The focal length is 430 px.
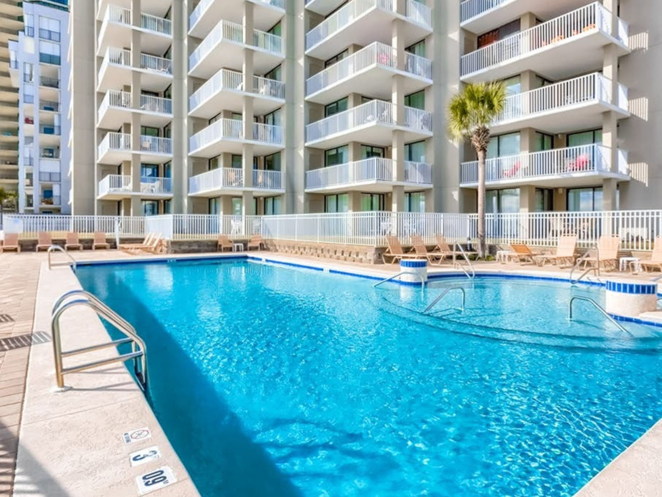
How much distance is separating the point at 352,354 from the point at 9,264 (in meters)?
14.7

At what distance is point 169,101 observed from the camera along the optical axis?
93.6 feet

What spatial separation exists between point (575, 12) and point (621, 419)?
19085 mm

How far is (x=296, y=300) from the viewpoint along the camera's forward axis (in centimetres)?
1056

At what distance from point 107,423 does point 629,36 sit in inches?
909

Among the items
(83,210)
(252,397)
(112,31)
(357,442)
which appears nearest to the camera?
(357,442)

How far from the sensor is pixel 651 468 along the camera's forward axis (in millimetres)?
2747

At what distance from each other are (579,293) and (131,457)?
11.4m

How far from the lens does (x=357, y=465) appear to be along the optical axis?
3.62 m

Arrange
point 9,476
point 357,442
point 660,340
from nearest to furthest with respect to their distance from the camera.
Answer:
1. point 9,476
2. point 357,442
3. point 660,340

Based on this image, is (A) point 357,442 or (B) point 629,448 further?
(A) point 357,442

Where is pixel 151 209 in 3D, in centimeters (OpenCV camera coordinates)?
(-1269, -275, 3080)

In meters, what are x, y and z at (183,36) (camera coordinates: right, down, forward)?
(-9.60, -13.85, 28.37)

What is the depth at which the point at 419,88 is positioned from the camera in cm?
2278

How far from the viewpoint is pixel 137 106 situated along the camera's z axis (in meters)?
26.6

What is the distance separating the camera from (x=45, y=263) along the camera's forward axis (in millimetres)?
15211

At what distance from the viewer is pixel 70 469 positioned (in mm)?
2769

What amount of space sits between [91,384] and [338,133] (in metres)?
19.6

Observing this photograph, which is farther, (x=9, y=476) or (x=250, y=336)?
(x=250, y=336)

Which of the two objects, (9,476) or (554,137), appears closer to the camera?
(9,476)

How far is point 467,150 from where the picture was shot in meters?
21.9

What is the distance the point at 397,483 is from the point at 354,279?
10514mm

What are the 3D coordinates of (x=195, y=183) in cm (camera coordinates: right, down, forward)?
(-854, -409, 2740)
